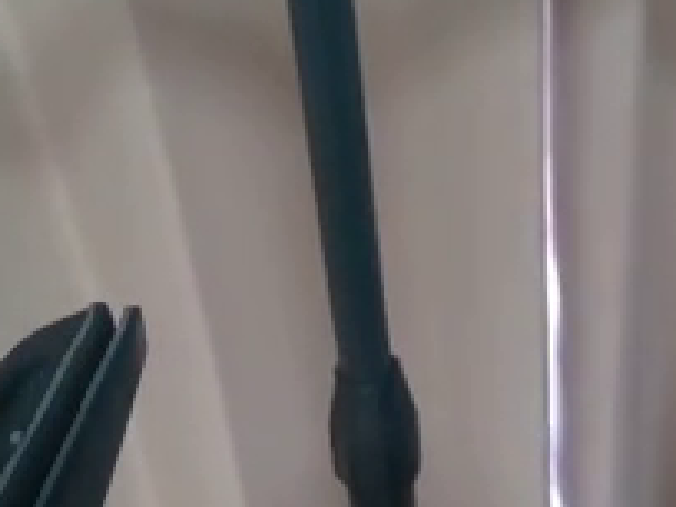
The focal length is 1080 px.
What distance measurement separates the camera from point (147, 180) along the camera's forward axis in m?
0.557

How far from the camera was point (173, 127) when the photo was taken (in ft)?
1.802

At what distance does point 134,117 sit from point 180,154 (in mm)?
30

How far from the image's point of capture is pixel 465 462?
66.2cm

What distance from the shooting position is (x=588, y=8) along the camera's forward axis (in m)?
0.506

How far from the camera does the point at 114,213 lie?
0.559 meters

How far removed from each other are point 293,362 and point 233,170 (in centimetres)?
13.1

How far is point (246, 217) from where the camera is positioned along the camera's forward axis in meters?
0.586

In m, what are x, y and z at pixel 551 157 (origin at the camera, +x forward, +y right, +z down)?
(0.551, 0.109, -0.048)

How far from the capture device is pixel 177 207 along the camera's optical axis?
0.569 meters

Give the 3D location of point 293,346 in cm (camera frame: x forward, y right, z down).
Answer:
(63.6, -2.6, 5.6)

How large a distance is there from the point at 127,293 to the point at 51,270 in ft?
0.129

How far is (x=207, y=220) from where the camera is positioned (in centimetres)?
57.7

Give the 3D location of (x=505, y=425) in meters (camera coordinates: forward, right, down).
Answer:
(0.654, 0.103, 0.107)

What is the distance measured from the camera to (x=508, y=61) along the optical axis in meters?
0.525
